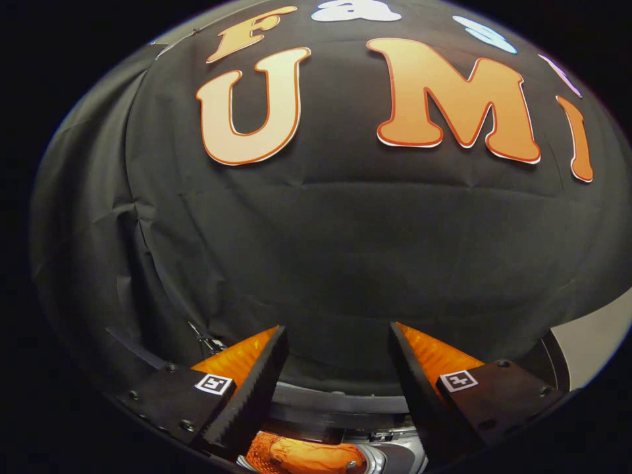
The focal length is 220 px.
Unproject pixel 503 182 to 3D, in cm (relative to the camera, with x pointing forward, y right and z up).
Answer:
(29.9, 37.1, 13.6)

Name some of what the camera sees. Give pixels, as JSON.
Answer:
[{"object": "bunched orange garment", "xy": [299, 454]}]

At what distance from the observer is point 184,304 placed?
657mm

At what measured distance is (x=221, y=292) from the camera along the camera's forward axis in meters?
0.67

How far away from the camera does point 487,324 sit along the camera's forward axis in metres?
0.41

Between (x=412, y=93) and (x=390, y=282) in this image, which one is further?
(x=390, y=282)

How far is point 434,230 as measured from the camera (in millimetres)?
393

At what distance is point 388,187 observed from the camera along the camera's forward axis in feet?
1.29

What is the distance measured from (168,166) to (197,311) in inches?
23.30

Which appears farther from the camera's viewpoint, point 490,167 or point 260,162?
point 260,162

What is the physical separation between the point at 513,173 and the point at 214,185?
0.71 meters

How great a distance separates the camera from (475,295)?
1.319ft

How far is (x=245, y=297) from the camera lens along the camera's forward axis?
64.2 centimetres

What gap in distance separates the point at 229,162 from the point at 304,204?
234mm

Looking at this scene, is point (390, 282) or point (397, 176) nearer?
point (397, 176)

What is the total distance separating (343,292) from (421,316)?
0.21m

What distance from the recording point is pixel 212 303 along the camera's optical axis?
0.69 meters

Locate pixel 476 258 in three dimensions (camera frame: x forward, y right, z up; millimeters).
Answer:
(379, 351, -51)
